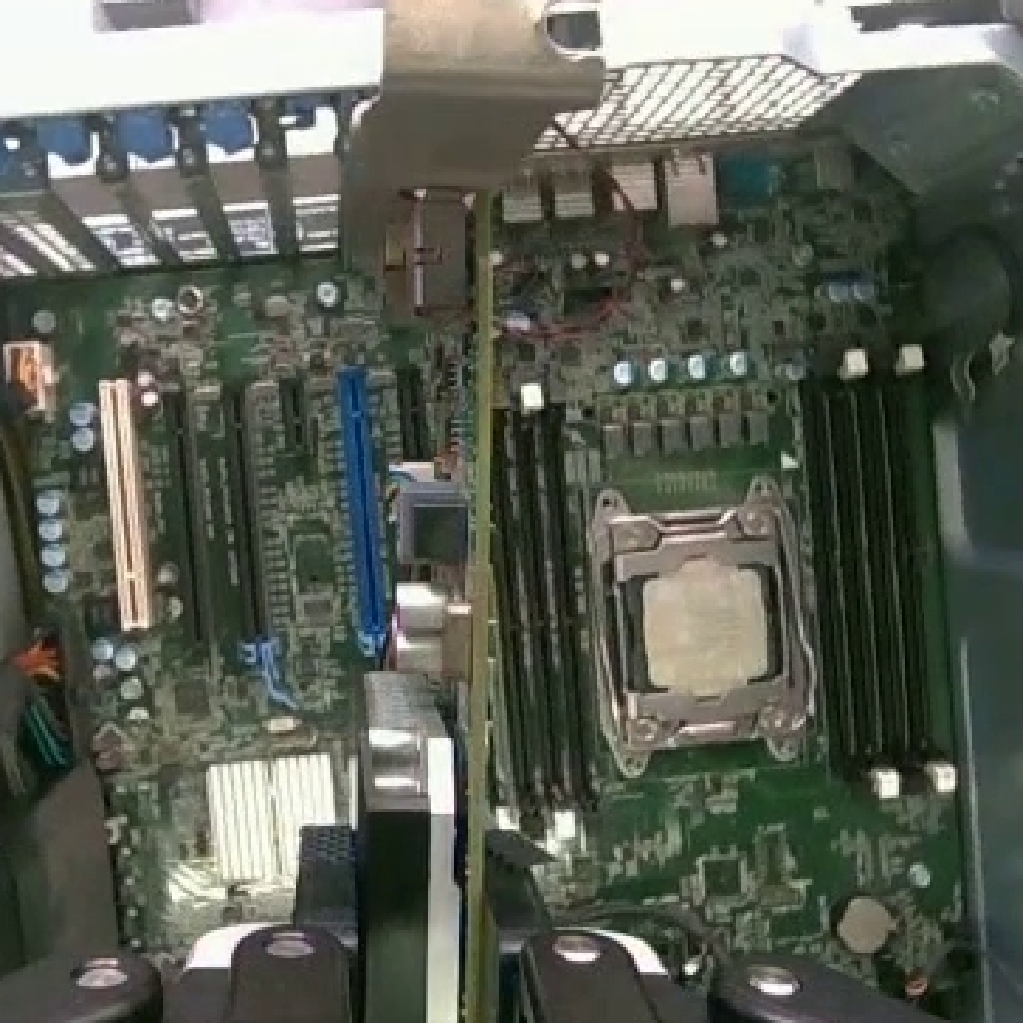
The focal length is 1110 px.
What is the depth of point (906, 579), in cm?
39.5
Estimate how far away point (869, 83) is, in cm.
31.2
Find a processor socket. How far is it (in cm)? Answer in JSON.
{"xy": [705, 658], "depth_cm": 39.0}
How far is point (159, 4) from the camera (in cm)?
37.0
